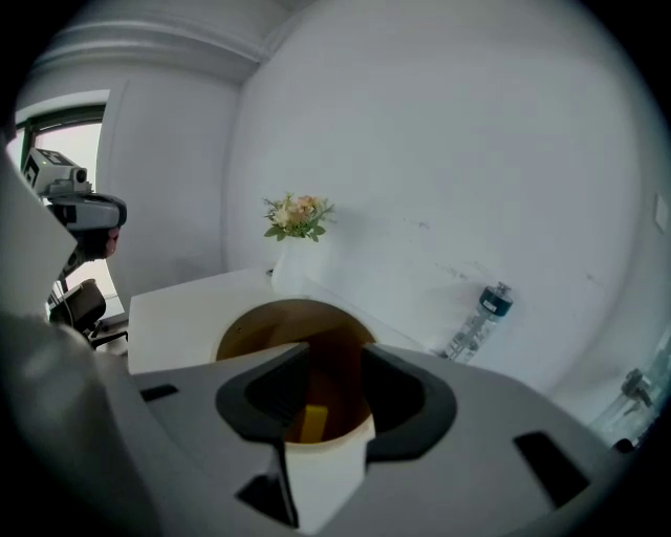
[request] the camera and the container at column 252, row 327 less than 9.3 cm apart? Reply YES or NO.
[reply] NO
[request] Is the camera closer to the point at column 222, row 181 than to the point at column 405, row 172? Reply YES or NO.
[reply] NO
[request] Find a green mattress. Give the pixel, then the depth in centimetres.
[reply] not in frame
